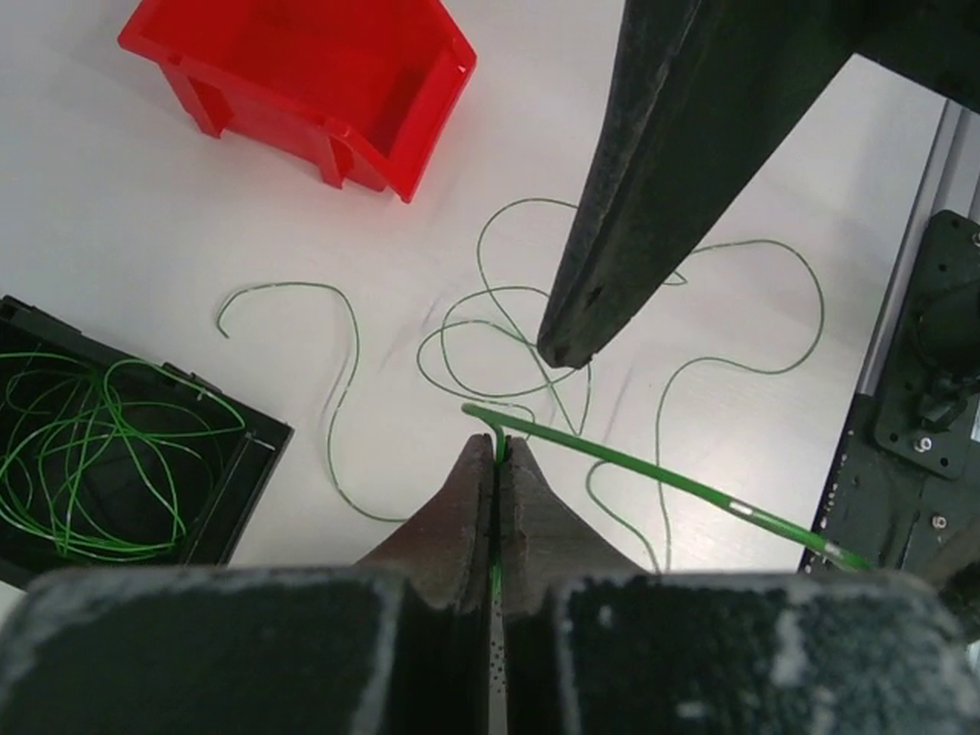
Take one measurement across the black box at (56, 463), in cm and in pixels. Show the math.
Real span ≈ 12.1 cm
Endpoints: (6, 582), (106, 345)
Span in the image = √((106 - 6)² + (582 - 345)²) = 257 px
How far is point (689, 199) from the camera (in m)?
0.10
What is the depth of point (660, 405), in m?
0.45
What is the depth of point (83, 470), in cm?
38.8
